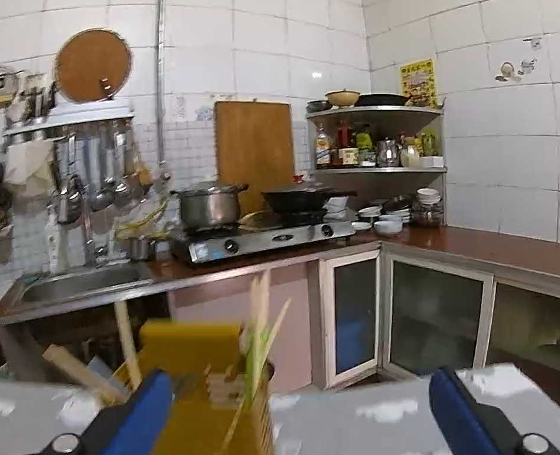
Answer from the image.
The distance between the lens and the surface at (x=147, y=333) is 0.3 m.
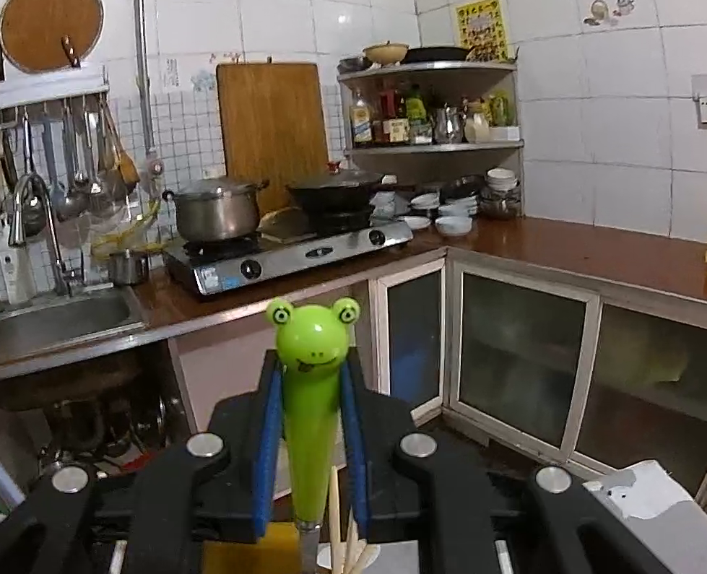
The distance between the lens and the surface at (x=99, y=164) is 1.2 m.
